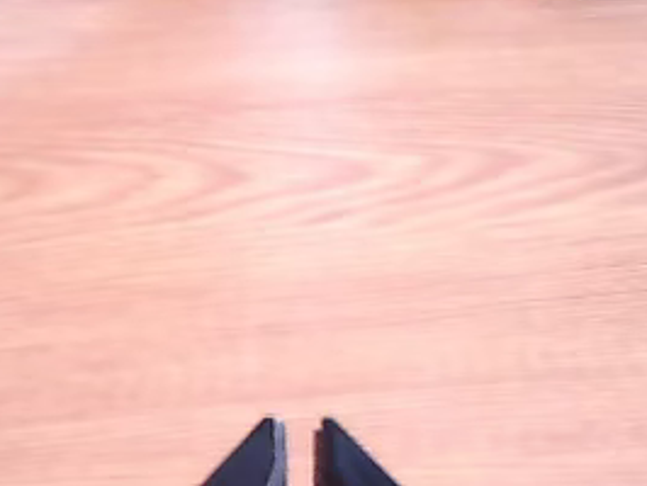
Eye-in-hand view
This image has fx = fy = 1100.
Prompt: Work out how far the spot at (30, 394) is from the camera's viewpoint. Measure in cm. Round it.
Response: 28 cm

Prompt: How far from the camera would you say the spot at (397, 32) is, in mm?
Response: 409 mm

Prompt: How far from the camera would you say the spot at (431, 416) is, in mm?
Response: 269 mm

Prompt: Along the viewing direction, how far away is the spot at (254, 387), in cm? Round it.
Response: 28 cm

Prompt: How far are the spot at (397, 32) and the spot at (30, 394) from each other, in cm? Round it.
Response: 20 cm

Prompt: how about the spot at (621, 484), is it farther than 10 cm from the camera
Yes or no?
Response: yes

